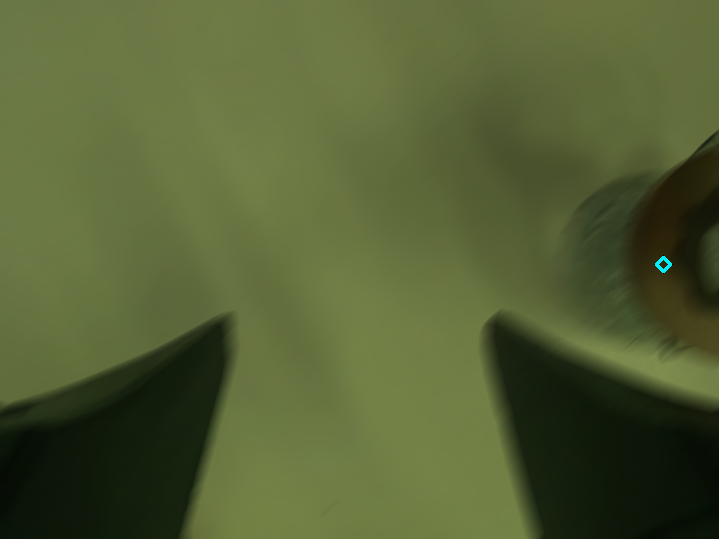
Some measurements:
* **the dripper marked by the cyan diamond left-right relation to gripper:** right
